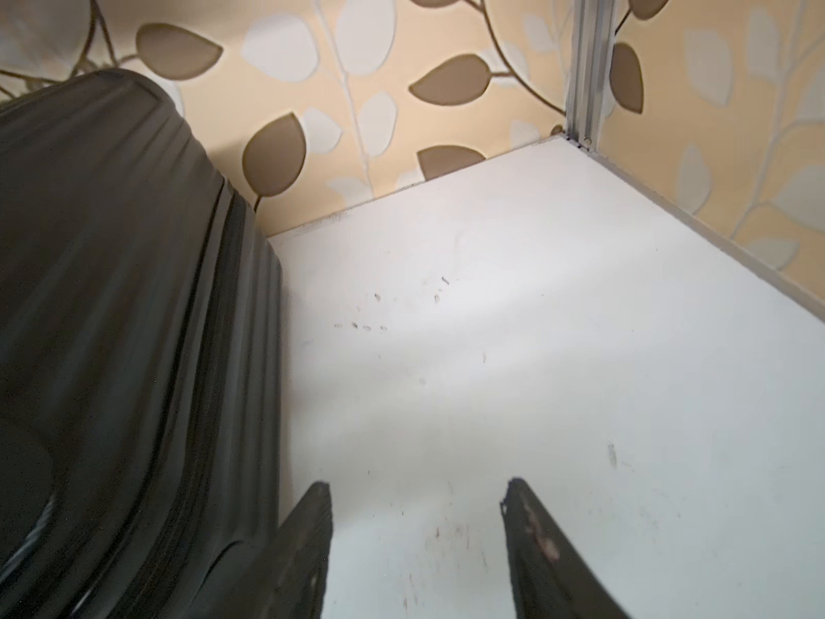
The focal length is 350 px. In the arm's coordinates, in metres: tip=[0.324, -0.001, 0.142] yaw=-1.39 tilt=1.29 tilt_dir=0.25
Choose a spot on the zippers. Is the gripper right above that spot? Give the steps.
Zippers: at (224, 290)
Going straight down, the gripper lands at: (479, 604)
Offset right in the image ~ -0.153 m
Offset up in the image ~ 0.160 m
Image right, in the arm's axes = (cos(yaw), sin(yaw)) = (cos(-1.39), sin(-1.39)) = (0.180, -0.984)
Image up, in the arm's axes = (-sin(yaw), cos(yaw)) = (0.984, 0.180)
Move = offset right * image right + offset up * image up = -0.153 * (0.180, -0.984) + 0.160 * (0.984, 0.180) = (0.130, 0.179) m
New position = tip + move = (0.324, -0.001) + (0.130, 0.179) = (0.454, 0.178) m
Length of the move = sqrt(0.130**2 + 0.179**2) = 0.221 m
Lined up (within 0.02 m)? 0.221 >= 0.02, so no
